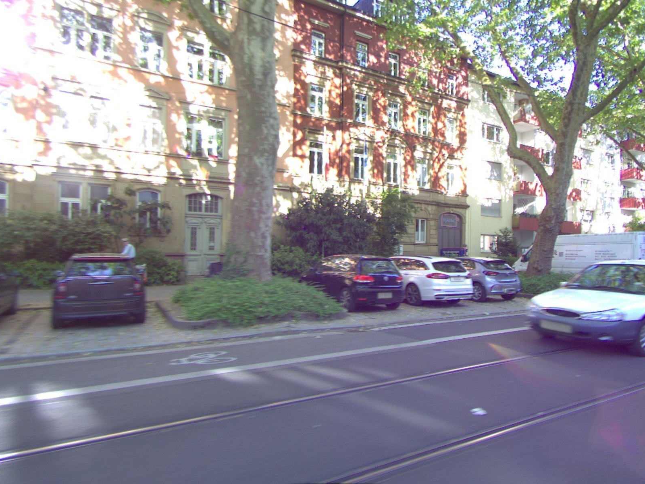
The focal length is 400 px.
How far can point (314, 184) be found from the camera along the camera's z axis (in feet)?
75.7

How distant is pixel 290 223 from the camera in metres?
20.8

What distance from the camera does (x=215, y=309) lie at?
26.9 feet

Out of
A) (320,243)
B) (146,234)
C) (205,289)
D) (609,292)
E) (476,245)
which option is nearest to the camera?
(609,292)

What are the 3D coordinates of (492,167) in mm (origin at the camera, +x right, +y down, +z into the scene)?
(13320, -5628, 30733)

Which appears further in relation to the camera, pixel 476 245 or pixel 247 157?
pixel 476 245

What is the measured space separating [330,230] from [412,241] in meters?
8.87

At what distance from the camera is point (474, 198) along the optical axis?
2947cm

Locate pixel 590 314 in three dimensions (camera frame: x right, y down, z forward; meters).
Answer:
(4.26, 1.11, 6.15)

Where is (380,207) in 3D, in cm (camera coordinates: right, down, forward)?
(309, -176, 2085)

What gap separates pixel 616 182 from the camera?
1563 inches

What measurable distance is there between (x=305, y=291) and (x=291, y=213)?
1108cm

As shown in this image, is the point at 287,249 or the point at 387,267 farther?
the point at 287,249

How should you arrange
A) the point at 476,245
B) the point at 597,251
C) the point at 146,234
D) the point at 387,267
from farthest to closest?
the point at 476,245 > the point at 146,234 > the point at 597,251 > the point at 387,267

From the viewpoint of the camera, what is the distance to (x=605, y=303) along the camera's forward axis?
19.9 ft

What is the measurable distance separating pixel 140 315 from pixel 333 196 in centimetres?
1233

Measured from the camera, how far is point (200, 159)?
19498mm

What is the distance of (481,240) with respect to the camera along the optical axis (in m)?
30.2

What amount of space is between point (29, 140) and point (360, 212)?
1462cm

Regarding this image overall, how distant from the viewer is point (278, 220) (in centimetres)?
2058

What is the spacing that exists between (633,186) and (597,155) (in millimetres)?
7537

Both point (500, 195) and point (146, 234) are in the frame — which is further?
point (500, 195)

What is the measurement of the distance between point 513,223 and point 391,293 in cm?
2481
